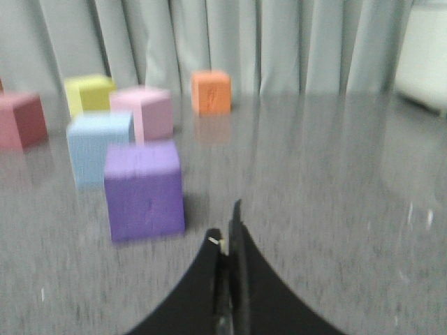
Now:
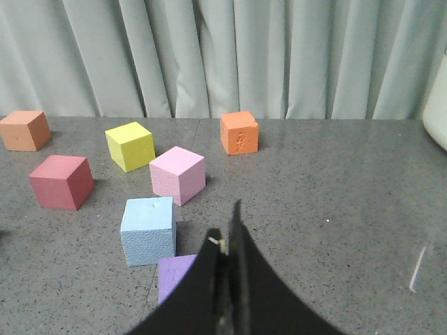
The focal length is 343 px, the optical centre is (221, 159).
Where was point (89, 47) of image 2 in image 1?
[52, 11]
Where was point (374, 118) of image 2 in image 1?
[347, 92]
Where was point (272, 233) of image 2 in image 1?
[246, 163]
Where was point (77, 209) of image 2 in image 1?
[25, 151]
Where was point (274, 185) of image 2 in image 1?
[247, 132]
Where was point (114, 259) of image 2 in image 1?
[61, 185]
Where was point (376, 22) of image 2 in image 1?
out of view
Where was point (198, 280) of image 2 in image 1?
on the gripper
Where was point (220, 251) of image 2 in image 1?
on the gripper
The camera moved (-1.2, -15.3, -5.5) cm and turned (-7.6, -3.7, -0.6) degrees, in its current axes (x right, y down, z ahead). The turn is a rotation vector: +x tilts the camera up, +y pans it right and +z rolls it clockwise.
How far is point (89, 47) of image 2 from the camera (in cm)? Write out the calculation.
Same point in image 1: (52, 11)
Lens distortion: small
Corrected for the turn = (52, 11) rotated by (7.6, 3.7, 0.6) degrees = (70, -43)
Shift in y = -43 - 47 = -90 px
Pixels from centre = -43 - 159 = -202 px
Depth = (focal length * move down - pixels from centre * move ahead) / shift = (343 * (-15.3) - (-202) * (-5.5)) / (-90) = (-5247.9 - 1111) / (-90) = -6358.9 / (-90) = 70.7 cm
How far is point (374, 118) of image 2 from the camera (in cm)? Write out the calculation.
Same point in image 1: (347, 92)
Lens distortion: small
Corrected for the turn = (347, 92) rotated by (7.6, 3.7, 0.6) degrees = (379, 42)
Shift in y = 42 - 118 = -76 px
Pixels from centre = 42 - 159 = -117 px
Depth = (focal length * move down - pixels from centre * move ahead) / shift = (343 * (-15.3) - (-117) * (-5.5)) / (-76) = (-5247.9 - 643.5) / (-76) = -5891.4 / (-76) = 77.5 cm
